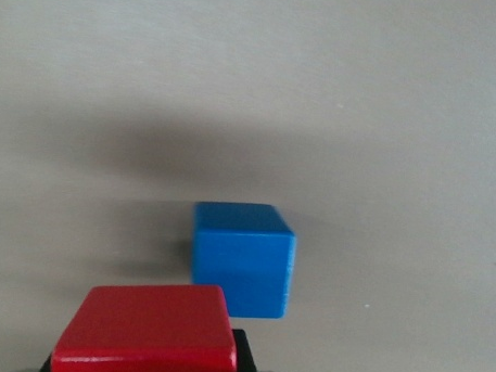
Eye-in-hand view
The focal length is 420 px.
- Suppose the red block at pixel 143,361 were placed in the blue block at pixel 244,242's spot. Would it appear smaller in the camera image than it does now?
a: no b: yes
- b
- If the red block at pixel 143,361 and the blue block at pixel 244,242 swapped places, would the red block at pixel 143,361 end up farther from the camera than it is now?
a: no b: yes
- b
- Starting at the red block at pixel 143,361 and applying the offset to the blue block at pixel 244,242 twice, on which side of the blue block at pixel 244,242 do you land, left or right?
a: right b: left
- a
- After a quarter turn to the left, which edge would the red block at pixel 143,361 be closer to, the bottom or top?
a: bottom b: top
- a
